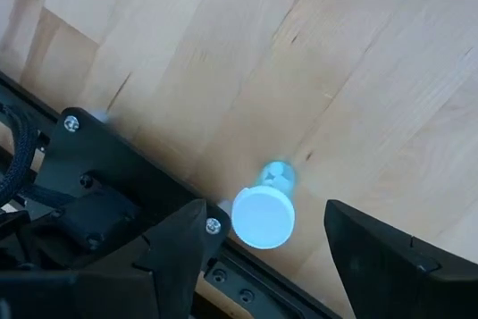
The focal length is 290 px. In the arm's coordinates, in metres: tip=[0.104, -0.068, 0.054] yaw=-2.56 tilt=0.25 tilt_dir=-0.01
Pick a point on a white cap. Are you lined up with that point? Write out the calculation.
White cap: pixel (263, 207)
Going straight down, the gripper lands at: (269, 199)
Gap right in the image ≈ -0.002 m
Gap up in the image ≈ -0.003 m
Image right, in the arm's axes = (cos(yaw), sin(yaw)) = (cos(-2.56), sin(-2.56)) = (-0.836, -0.549)
Image up, in the arm's axes = (-sin(yaw), cos(yaw)) = (0.549, -0.836)
Move = gap right × image right + gap up × image up = -0.002 × (-0.836, -0.549) + (-0.003) × (0.549, -0.836) = (0.000, 0.004) m
Goal = tip + move = (0.104, -0.068) + (0.000, 0.004) = (0.104, -0.064) m
Distance to move = √(0.000² + 0.004²) = 0.004 m
Lined up (within 0.02 m)? 0.004 < 0.02, so yes
